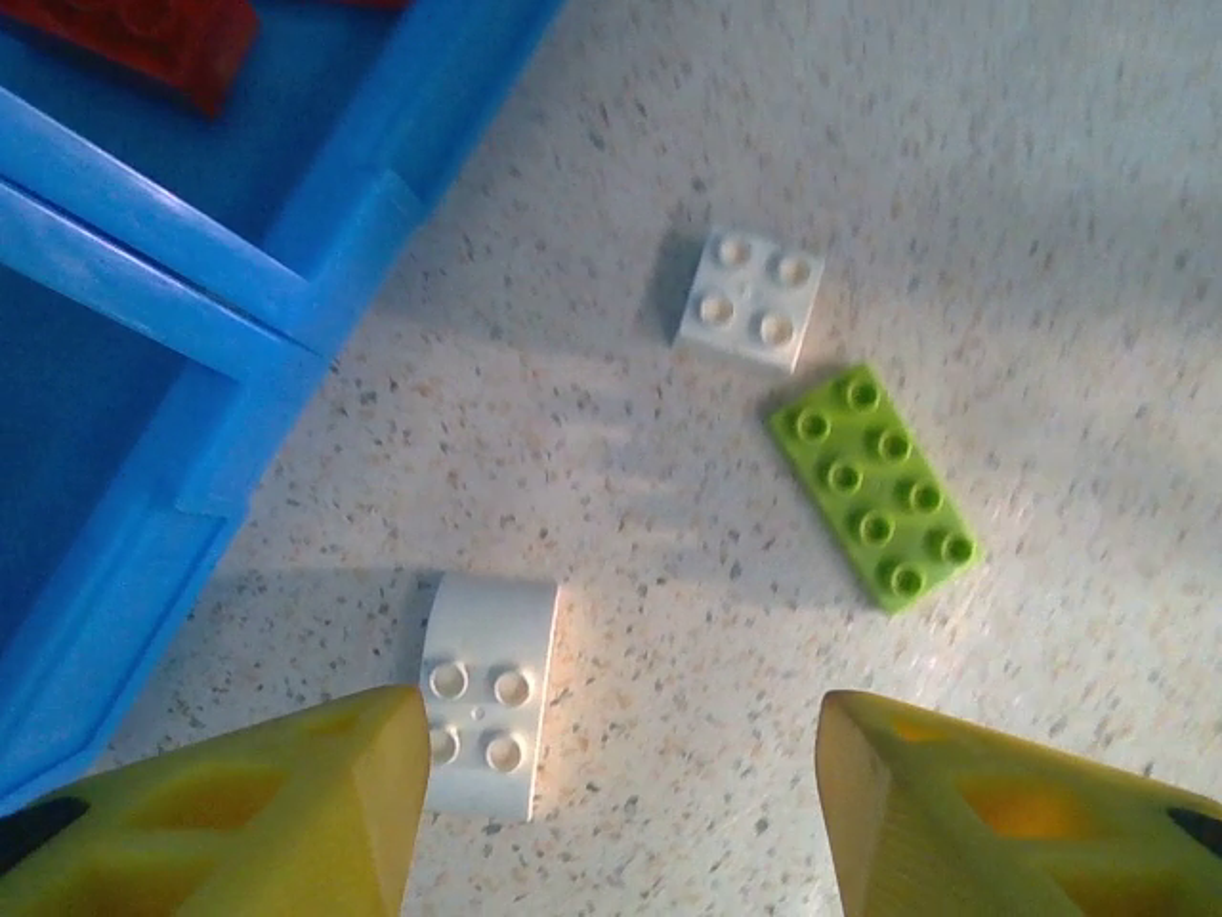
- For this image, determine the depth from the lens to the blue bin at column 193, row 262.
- 5 inches
